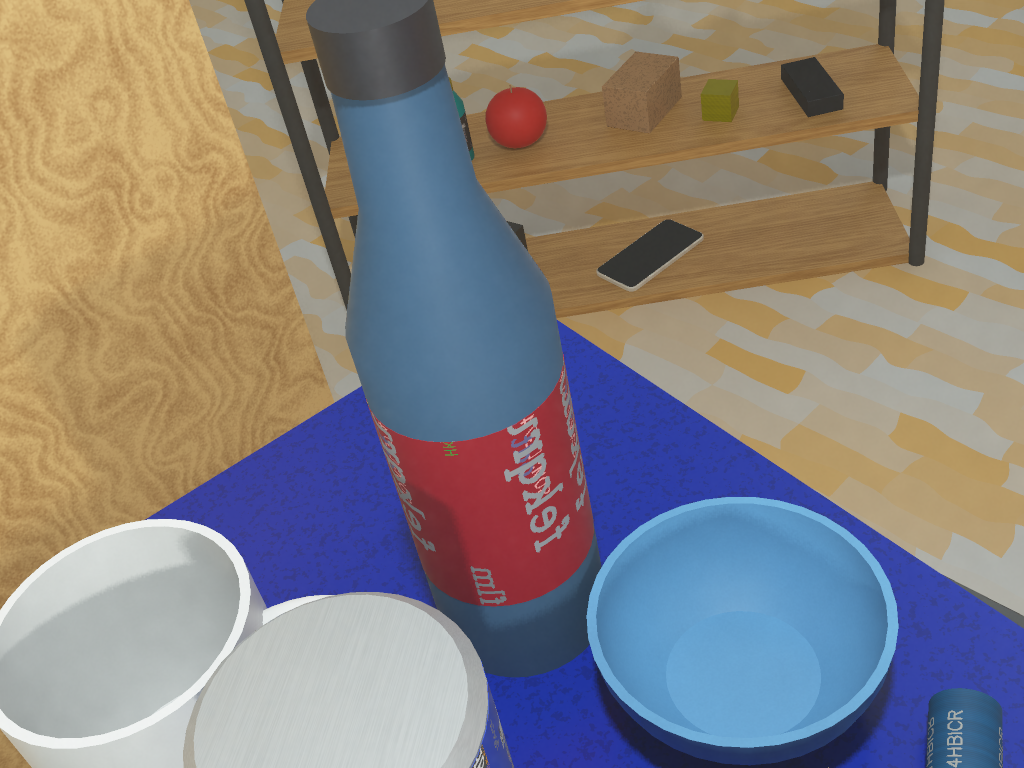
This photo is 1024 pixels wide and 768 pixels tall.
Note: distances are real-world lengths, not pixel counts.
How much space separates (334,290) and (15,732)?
1550 millimetres

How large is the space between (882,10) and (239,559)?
149.0 cm

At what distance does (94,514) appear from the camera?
65.8cm

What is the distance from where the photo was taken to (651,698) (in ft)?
1.26

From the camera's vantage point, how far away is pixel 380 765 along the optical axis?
0.884ft

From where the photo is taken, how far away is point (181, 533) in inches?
14.59

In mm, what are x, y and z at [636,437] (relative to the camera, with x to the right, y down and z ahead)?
(50, 22, 487)

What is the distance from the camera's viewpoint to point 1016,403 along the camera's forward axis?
1443 millimetres

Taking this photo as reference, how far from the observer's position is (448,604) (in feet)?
1.30

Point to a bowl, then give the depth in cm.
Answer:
(742, 629), 40.6 cm

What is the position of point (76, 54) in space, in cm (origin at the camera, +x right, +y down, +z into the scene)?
(-20.0, -15.1, 55.2)

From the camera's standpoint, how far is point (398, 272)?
1.018 ft

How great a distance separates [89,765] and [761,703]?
0.20 m

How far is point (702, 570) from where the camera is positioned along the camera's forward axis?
41.4cm

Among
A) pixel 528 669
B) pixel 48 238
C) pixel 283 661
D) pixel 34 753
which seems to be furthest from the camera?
pixel 48 238

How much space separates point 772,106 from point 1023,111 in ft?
1.86

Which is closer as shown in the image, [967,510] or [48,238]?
[48,238]

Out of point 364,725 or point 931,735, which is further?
point 931,735
